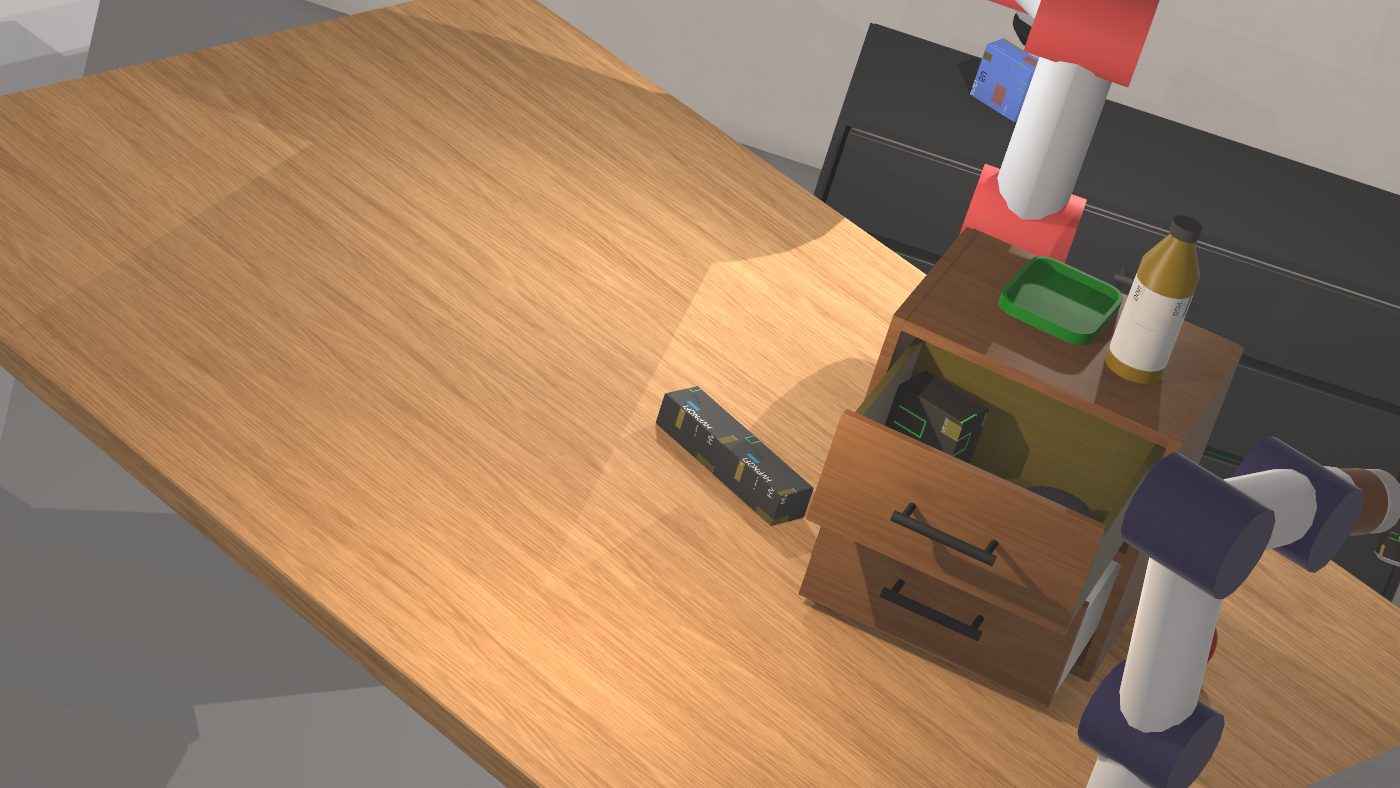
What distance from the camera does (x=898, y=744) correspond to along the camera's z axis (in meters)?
4.363

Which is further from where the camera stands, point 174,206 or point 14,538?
point 14,538

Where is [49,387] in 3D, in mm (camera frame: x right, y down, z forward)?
(-650, -7, 4504)

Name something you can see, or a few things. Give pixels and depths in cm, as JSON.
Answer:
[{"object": "box", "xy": [734, 455], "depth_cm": 465.4}, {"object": "bottle", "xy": [1156, 305], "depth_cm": 442.7}]

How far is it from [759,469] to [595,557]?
237 mm

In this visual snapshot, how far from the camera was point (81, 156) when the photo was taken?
4884mm

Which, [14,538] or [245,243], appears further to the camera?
[14,538]

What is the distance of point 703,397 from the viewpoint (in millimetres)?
4732

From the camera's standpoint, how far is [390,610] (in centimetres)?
432.3

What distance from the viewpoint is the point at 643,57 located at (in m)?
7.241

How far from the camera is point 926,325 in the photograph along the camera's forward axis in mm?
4455

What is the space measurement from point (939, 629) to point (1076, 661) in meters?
0.168

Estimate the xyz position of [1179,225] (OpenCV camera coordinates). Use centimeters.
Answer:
(46.9, -16.5, 440.3)

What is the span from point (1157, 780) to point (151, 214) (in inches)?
52.32

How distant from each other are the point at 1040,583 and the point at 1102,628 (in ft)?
0.783

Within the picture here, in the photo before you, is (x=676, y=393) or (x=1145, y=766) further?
(x=676, y=393)

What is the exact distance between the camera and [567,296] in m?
4.912

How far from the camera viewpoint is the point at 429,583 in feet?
14.365
